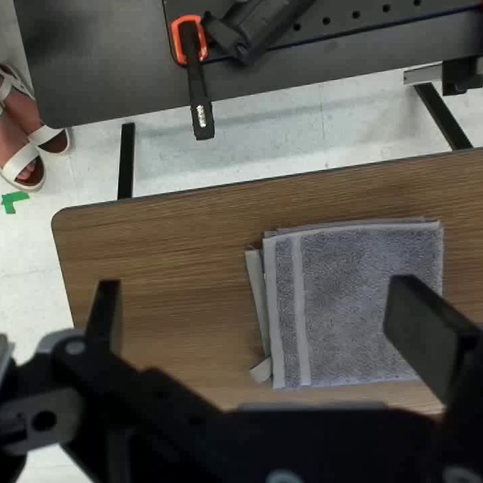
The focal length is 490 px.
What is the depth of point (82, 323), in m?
0.568
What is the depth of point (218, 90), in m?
0.497
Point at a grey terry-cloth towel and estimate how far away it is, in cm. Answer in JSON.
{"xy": [330, 263], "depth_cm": 50.5}
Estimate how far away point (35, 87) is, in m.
0.506
